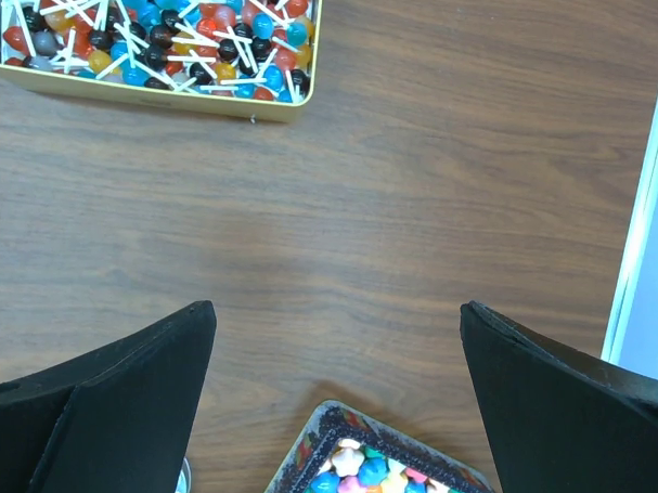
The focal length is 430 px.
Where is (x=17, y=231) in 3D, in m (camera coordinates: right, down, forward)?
(-0.204, -0.010, 0.281)

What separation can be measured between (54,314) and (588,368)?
1.036ft

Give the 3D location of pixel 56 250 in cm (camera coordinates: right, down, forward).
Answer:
(-18.2, 0.3, 28.6)

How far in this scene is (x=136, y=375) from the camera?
9.5 centimetres

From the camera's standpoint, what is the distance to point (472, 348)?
0.442ft

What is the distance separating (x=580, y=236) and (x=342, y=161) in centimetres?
21.5

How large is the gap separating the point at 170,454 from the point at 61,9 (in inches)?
10.52

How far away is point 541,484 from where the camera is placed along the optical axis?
0.086 meters

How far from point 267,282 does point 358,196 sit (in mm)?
92

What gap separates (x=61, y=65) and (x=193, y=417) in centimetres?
24.7

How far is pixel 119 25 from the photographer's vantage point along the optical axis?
26.2 centimetres

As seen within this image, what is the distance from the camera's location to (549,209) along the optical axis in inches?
13.67

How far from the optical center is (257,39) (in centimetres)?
27.9

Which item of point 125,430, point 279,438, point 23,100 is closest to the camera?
point 125,430

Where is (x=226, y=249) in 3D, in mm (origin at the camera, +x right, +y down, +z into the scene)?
(-73, 2, 305)

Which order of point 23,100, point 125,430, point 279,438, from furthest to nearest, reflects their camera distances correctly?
point 279,438 → point 23,100 → point 125,430

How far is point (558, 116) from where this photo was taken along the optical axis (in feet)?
1.119

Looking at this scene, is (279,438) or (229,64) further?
(279,438)

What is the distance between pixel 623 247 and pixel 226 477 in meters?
0.383

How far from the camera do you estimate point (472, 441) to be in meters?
0.356

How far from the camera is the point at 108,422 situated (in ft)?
0.276

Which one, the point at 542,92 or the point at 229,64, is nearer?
the point at 229,64

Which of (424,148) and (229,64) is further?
(424,148)
